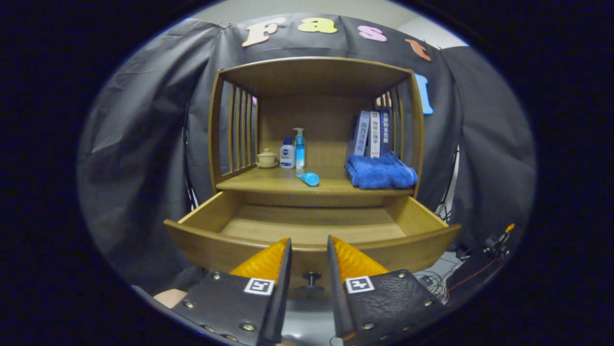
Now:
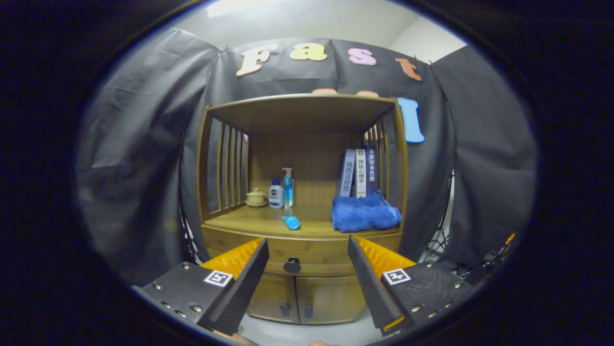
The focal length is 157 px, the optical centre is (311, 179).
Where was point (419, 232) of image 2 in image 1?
[426, 202]
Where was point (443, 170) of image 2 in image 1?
[450, 144]
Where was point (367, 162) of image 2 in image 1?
[381, 124]
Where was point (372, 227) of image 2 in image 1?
[391, 185]
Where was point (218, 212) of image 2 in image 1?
[230, 174]
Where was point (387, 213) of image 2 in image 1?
[405, 172]
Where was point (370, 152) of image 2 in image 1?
[384, 115]
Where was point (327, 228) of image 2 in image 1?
[346, 185]
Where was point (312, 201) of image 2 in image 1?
[323, 162]
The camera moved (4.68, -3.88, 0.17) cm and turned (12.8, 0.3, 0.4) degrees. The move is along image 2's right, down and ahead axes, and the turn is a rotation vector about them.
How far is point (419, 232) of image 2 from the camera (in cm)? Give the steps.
Same point in image 1: (426, 202)
Lens distortion: too large to triangulate
Depth ≈ 75.8 cm
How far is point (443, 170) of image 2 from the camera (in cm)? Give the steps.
Same point in image 1: (450, 144)
Lens distortion: too large to triangulate
Depth ≈ 70.0 cm
